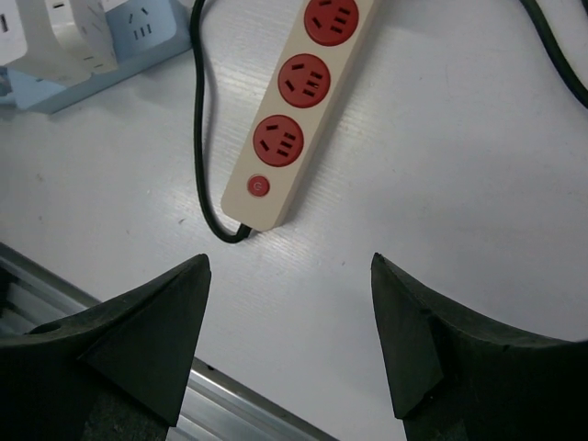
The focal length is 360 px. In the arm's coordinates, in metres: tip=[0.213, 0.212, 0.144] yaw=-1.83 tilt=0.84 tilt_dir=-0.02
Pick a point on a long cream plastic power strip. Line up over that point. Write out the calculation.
Long cream plastic power strip: pixel (264, 181)
Spot straight below the gripper: (343, 231)
Offset right in the image ≈ -0.053 m
Offset up in the image ≈ 0.039 m
Image right, in the arm's axes = (cos(yaw), sin(yaw)) = (cos(-1.83), sin(-1.83)) = (-0.256, -0.967)
Image up, in the arm's axes = (-sin(yaw), cos(yaw)) = (0.967, -0.256)
Move = offset right * image right + offset up * image up = -0.053 * (-0.256, -0.967) + 0.039 * (0.967, -0.256) = (0.051, 0.041) m
Goal = tip + move = (0.213, 0.212) + (0.051, 0.041) = (0.264, 0.253) m
Length of the move = sqrt(0.051^2 + 0.041^2) = 0.065 m
Already lined up (within 0.02 m)? 0.065 >= 0.02, so no
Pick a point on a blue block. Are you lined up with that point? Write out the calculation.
Blue block: pixel (150, 31)
Spot straight below the gripper: (343, 231)
Offset right in the image ≈ -0.149 m
Offset up in the image ≈ 0.158 m
Image right, in the arm's axes = (cos(yaw), sin(yaw)) = (cos(-1.83), sin(-1.83)) = (-0.256, -0.967)
Image up, in the arm's axes = (-sin(yaw), cos(yaw)) = (0.967, -0.256)
Move = offset right * image right + offset up * image up = -0.149 * (-0.256, -0.967) + 0.158 * (0.967, -0.256) = (0.191, 0.104) m
Goal = tip + move = (0.213, 0.212) + (0.191, 0.104) = (0.404, 0.316) m
Length of the move = sqrt(0.191^2 + 0.104^2) = 0.217 m
Lined up (within 0.02 m)? 0.217 >= 0.02, so no
